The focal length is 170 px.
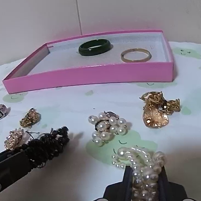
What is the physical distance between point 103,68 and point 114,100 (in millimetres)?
50

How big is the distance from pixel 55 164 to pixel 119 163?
0.06m

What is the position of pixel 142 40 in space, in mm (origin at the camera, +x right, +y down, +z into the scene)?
(89, -140, 365)

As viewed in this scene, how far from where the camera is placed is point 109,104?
0.20 m

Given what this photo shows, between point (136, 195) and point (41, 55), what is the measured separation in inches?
15.77

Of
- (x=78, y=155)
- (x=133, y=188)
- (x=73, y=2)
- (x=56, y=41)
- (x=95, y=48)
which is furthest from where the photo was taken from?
(x=56, y=41)

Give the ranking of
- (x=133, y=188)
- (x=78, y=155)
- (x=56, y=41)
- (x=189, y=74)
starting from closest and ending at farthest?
(x=133, y=188)
(x=78, y=155)
(x=189, y=74)
(x=56, y=41)

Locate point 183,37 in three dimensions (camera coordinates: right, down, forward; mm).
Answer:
(188, -161, 354)

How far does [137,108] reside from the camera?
0.19 meters

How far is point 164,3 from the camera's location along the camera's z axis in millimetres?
320

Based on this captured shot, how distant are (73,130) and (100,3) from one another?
317mm

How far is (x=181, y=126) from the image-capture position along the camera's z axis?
153 millimetres

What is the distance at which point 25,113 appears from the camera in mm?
232

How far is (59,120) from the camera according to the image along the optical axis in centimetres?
20.0

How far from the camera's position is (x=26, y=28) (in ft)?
1.40

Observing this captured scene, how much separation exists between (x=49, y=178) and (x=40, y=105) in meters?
0.12

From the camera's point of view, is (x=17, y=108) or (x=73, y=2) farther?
(x=73, y=2)

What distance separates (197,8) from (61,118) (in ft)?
1.19

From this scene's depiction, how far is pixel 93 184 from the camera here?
125 mm

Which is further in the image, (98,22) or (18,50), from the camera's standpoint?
(18,50)

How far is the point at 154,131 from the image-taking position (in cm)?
15.6

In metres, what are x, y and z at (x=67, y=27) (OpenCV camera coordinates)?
(-0.093, -0.189, 0.409)

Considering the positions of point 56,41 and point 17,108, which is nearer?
point 17,108
